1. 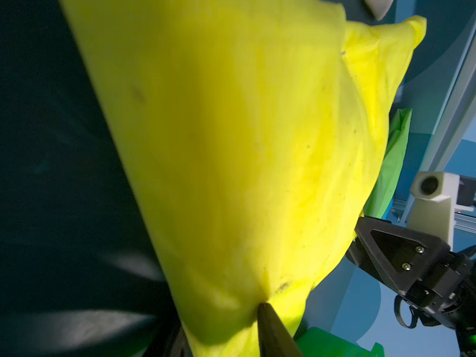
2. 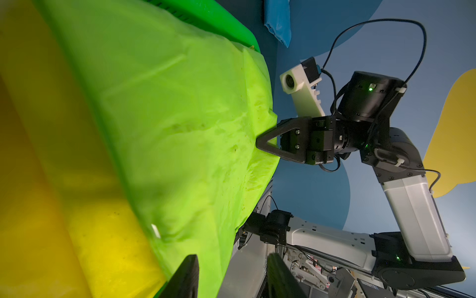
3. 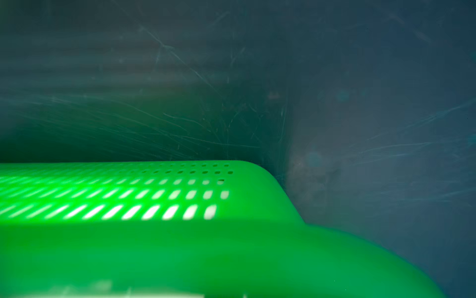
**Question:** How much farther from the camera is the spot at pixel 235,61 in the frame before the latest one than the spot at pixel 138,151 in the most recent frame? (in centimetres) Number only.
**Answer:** 4

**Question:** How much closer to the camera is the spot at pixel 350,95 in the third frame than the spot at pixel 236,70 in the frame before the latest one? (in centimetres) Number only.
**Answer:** 6

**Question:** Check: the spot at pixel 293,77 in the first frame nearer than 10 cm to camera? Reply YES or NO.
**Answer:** YES

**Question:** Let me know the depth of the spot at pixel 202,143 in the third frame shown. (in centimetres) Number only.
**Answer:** 12

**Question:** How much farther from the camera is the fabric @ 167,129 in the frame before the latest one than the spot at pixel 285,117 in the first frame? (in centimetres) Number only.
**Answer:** 4

